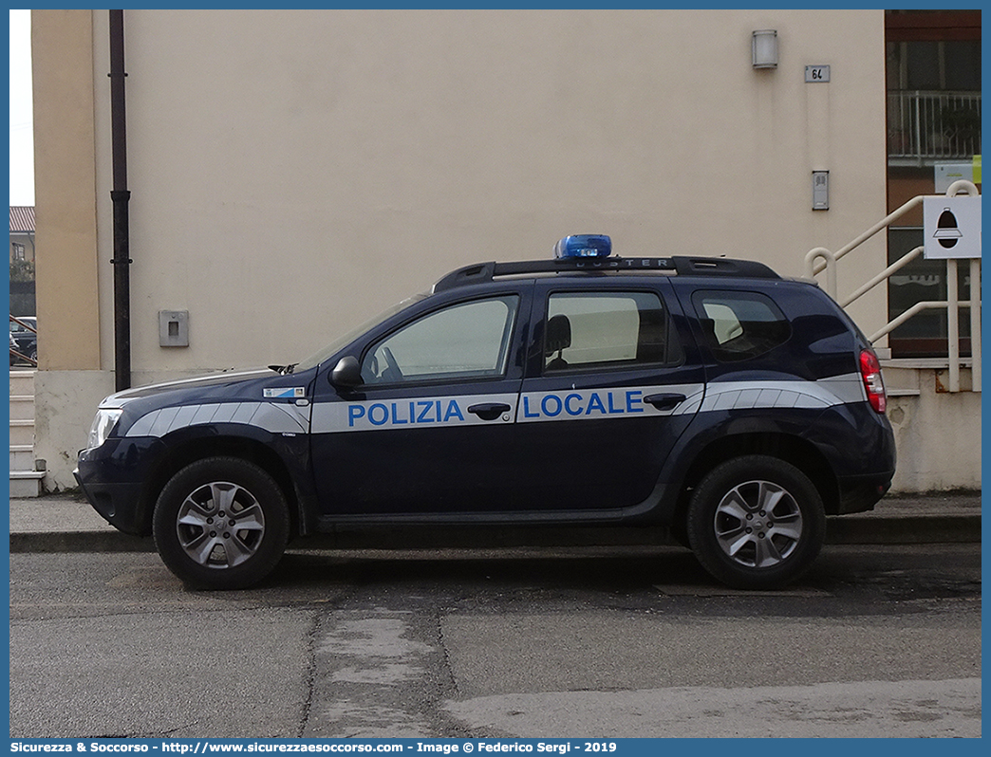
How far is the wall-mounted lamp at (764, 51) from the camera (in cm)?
1145.3
